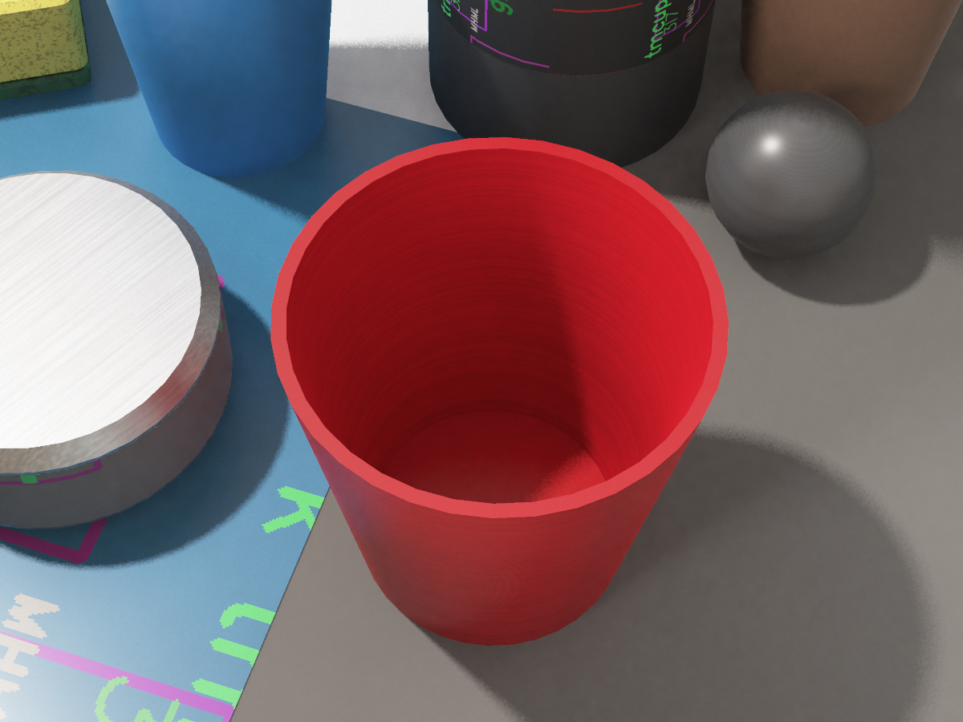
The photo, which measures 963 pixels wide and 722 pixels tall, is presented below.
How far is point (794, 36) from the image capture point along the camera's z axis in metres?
0.469

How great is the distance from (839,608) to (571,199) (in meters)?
0.117

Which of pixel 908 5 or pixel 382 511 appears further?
pixel 908 5

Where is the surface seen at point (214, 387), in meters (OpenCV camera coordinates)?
(-0.063, 0.006, 0.427)

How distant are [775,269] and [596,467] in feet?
0.257

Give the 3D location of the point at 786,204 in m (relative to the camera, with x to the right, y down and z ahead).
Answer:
(0.074, -0.038, 0.441)

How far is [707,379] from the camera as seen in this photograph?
1.140 ft

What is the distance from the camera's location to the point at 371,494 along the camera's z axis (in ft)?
1.120

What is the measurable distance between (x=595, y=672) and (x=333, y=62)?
194 mm

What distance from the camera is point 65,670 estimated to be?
40.8 cm

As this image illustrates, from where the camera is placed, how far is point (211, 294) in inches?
16.68

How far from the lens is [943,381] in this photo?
0.452 m

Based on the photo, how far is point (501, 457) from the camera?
43.5cm

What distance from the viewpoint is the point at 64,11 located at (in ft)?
1.557

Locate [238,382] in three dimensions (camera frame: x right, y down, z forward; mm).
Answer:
(-60, 5, 450)

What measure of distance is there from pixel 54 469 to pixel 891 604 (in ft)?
0.633

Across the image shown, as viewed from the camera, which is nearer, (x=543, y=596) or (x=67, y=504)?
(x=543, y=596)

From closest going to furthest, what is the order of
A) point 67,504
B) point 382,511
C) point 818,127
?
point 382,511, point 67,504, point 818,127

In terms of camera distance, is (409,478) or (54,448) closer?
(54,448)

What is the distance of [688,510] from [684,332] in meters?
0.072

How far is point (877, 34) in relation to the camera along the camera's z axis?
458mm

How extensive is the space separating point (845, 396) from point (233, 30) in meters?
0.174

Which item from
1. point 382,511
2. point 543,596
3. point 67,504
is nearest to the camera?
point 382,511
